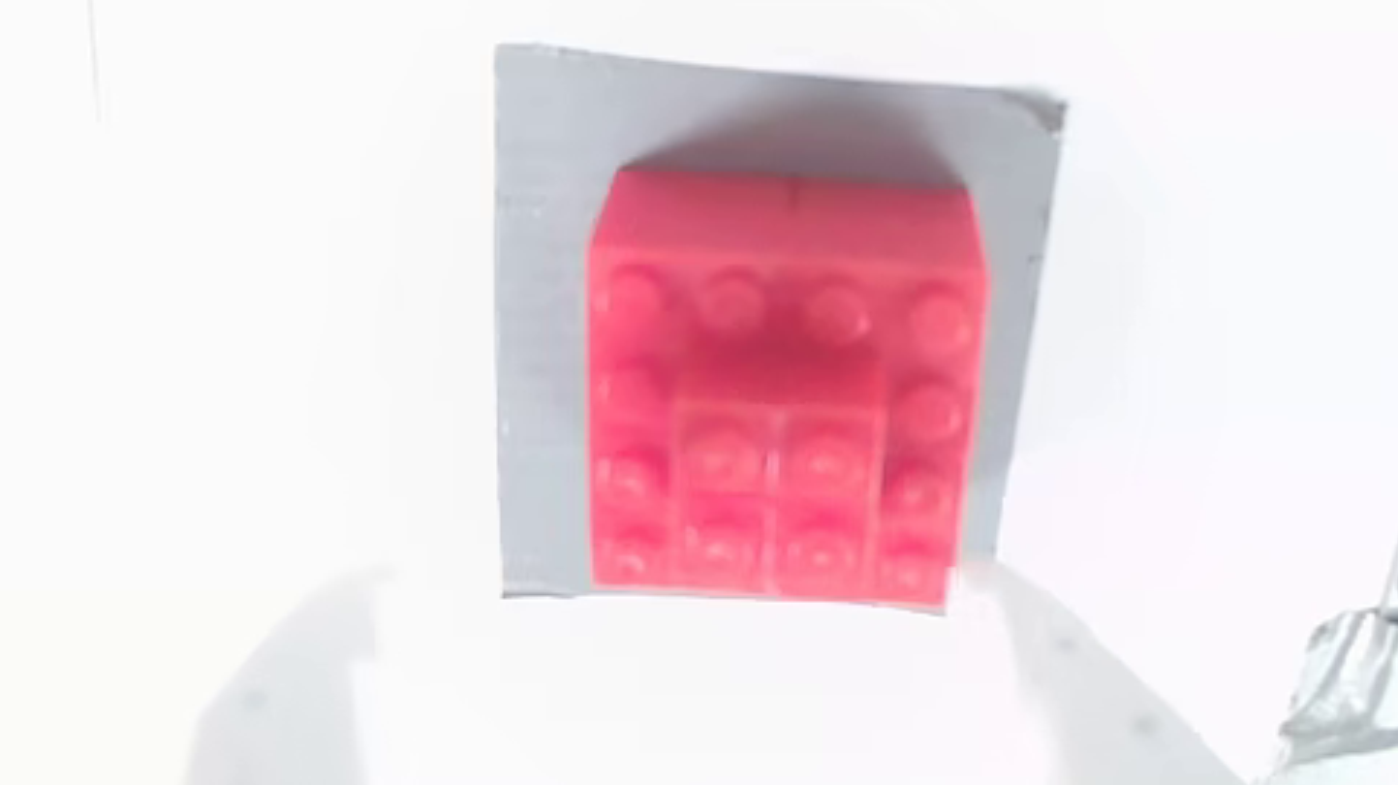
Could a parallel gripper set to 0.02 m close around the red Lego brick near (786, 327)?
nope
